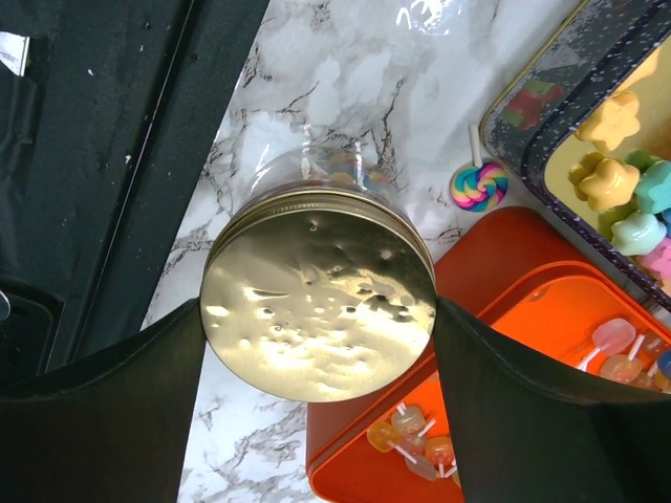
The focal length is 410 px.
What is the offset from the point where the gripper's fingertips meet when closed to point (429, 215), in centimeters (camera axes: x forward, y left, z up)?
(5.6, -5.1, 3.9)

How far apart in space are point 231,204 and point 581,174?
0.547 ft

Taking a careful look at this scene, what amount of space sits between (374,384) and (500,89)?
0.133 m

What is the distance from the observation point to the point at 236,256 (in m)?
0.130

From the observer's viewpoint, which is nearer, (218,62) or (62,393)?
(62,393)

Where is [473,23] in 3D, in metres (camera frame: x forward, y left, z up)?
(0.162, -0.054, 0.092)

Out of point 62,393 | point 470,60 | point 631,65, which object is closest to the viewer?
point 62,393

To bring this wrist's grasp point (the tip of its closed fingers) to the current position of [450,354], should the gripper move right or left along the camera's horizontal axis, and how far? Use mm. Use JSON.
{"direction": "right", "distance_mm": 40}

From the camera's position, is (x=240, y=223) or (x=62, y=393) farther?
(x=240, y=223)

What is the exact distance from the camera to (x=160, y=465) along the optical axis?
10.5 cm

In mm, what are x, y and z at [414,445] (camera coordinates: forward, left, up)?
(285, -53, -134)

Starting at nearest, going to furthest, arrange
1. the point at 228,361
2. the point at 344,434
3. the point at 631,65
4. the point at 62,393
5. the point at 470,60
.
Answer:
the point at 62,393
the point at 631,65
the point at 228,361
the point at 470,60
the point at 344,434

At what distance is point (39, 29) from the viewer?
6.24 inches

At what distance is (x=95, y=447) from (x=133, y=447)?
0.050ft

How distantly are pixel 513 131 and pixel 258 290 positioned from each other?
11.1cm

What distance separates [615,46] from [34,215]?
250 mm

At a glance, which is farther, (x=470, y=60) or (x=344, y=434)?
(x=344, y=434)

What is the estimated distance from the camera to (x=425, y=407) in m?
0.273

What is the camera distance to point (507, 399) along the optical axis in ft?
0.274

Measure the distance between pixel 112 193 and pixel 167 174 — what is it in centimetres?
2.9

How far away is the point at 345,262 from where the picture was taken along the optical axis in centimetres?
13.2

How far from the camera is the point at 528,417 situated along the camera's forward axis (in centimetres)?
7.4

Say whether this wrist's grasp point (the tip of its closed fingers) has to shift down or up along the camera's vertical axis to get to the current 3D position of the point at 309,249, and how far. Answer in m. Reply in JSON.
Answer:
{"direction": "up", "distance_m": 0.021}

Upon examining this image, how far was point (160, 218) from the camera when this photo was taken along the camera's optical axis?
8.01 inches

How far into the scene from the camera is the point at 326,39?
0.537ft

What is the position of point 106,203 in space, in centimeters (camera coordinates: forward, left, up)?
(19.8, 11.2, 2.4)

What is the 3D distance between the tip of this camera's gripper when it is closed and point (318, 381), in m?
0.028
